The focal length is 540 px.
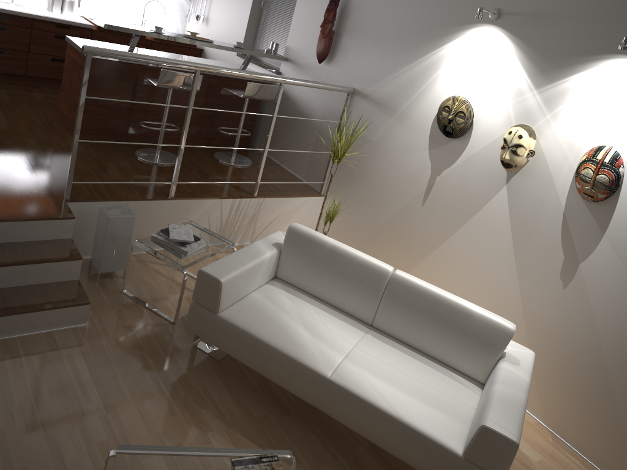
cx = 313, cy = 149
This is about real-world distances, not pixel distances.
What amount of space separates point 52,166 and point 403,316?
2.80 meters

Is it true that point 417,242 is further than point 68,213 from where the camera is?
Yes

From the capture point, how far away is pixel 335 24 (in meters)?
5.04

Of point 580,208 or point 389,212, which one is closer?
point 580,208

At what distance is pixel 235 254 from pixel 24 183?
1.63 meters

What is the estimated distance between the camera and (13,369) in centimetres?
269

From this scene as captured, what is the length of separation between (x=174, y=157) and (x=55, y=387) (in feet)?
8.27

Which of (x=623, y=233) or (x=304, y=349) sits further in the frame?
(x=623, y=233)

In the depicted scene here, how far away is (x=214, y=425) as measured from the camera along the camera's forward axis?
268 cm

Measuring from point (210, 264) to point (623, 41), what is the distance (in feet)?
8.49

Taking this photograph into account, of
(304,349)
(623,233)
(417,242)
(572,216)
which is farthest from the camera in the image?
(417,242)

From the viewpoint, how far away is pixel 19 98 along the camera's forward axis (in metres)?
5.46

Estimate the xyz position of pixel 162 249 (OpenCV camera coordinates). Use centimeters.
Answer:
(-96, 64, 340)

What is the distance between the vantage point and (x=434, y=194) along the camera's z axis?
13.4 ft

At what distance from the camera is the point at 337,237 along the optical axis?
193 inches

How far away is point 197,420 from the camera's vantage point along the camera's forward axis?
2.69 m

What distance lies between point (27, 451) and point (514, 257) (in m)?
2.91

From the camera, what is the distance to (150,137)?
5.19m

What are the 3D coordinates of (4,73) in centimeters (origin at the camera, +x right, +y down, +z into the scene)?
(-333, -82, 579)

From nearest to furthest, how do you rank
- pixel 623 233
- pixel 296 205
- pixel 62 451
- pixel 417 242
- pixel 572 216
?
pixel 62 451 < pixel 623 233 < pixel 572 216 < pixel 417 242 < pixel 296 205

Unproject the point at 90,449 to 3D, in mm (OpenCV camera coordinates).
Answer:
(-986, 1331, 2376)

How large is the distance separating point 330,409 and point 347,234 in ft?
7.22

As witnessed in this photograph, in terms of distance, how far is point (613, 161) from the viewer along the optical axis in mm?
3073
